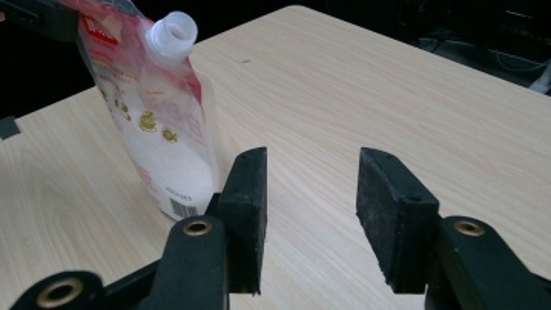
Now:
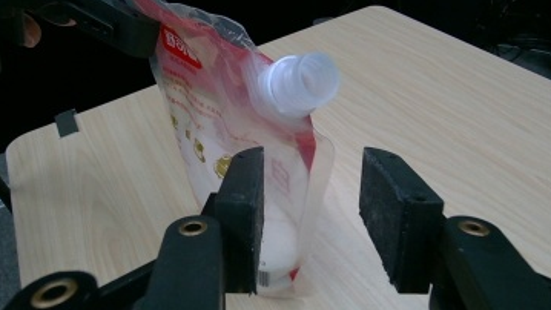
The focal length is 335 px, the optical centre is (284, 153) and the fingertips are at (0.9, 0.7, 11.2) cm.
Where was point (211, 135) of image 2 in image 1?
[132, 96]
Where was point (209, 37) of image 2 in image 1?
[114, 15]
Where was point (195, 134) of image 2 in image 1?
[121, 99]
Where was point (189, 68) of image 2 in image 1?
[109, 46]
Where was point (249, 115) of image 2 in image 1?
[151, 69]
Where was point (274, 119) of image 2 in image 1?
[165, 65]
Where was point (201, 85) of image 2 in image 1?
[119, 57]
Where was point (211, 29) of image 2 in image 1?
[113, 8]
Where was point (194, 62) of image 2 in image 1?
[111, 40]
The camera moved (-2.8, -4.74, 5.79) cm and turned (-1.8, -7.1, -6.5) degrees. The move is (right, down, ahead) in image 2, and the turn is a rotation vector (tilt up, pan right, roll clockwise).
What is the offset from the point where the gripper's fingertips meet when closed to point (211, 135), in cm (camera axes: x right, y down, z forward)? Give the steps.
In image 1: (132, 96)
Lens distortion: small
Corrected for the turn = (132, 96) rotated by (1.8, 7.1, 6.5) degrees = (186, 74)
Shift in y = 74 - 135 = -61 px
Pixels from centre = 74 - 153 = -79 px
Depth = (focal length * move down - pixels from centre * move ahead) / shift = (335 * (-4.74) - (-79) * 5.79) / (-61) = (-1587.9 - (-457.41)) / (-61) = -1130.49 / (-61) = 18.5 cm
Right of the camera = (x - centre x) * depth / focal length = (211 - 284) * 18.5 / 335 = -4.0 cm
Down from the camera = (y - centre y) * depth / focal length = (135 - 153) * 18.5 / 335 = -1.0 cm
From the fingertips = (right, down, depth) - fingertips = (-4.0, -1.0, 18.5) - (0.9, 0.7, 11.2) = (-4.9, -1.7, 7.3) cm
Between the fingers? no
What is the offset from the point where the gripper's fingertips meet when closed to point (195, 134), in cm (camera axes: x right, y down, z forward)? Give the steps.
In image 1: (121, 99)
Lens distortion: small
Corrected for the turn = (121, 99) rotated by (1.8, 7.1, 6.5) degrees = (176, 76)
Shift in y = 76 - 134 = -58 px
Pixels from centre = 76 - 153 = -77 px
Depth = (focal length * move down - pixels from centre * move ahead) / shift = (335 * (-4.74) - (-77) * 5.79) / (-58) = (-1587.9 - (-445.83)) / (-58) = -1142.07 / (-58) = 19.7 cm
Right of the camera = (x - centre x) * depth / focal length = (195 - 284) * 19.7 / 335 = -5.2 cm
Down from the camera = (y - centre y) * depth / focal length = (134 - 153) * 19.7 / 335 = -1.1 cm
From the fingertips = (right, down, depth) - fingertips = (-5.2, -1.1, 19.7) - (0.9, 0.7, 11.2) = (-6.1, -1.8, 8.5) cm
Between the fingers? no
